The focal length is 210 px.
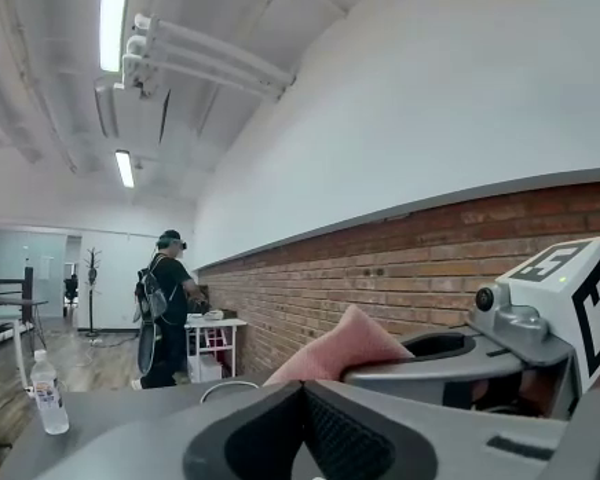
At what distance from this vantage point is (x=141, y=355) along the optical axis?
1416mm

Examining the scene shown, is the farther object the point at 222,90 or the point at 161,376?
the point at 222,90

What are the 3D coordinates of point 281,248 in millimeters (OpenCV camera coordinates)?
(-146, 63, 1632)

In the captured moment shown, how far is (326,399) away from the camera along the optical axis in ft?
0.245

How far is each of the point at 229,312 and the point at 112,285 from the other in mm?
3562

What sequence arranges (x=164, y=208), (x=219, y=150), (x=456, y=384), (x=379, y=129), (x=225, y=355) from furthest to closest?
(x=164, y=208) → (x=219, y=150) → (x=225, y=355) → (x=379, y=129) → (x=456, y=384)

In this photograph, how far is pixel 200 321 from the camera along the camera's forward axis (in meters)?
1.861

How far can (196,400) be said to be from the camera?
19.18 inches

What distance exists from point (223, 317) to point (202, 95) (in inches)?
103.02

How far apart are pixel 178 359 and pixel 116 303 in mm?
3487

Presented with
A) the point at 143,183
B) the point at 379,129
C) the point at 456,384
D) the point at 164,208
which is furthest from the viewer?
the point at 164,208

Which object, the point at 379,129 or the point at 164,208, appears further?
the point at 164,208

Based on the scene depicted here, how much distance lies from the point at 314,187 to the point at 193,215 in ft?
14.888

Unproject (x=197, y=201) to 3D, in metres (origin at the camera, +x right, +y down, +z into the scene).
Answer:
(-2.503, -1.009, 4.878)

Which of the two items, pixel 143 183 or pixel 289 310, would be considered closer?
pixel 289 310

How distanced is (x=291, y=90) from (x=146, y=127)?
5.922 ft

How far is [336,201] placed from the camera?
1.015 metres

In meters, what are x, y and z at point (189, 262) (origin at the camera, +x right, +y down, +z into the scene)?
(-2.571, 0.449, 4.476)

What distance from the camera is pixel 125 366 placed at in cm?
200.6

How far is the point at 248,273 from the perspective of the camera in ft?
6.912

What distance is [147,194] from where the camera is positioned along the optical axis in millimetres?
4286

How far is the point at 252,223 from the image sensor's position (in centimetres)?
183.0

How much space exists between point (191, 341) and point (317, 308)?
4.932 ft
